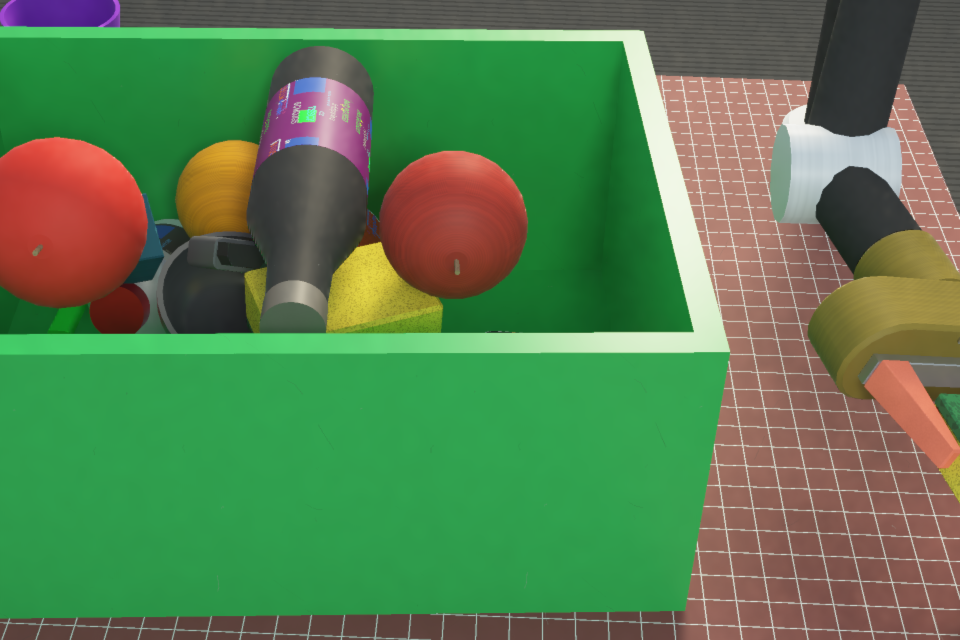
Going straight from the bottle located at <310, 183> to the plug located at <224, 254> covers 65 mm.
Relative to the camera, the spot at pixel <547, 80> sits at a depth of 849 mm.
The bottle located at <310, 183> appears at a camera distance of 690 mm.
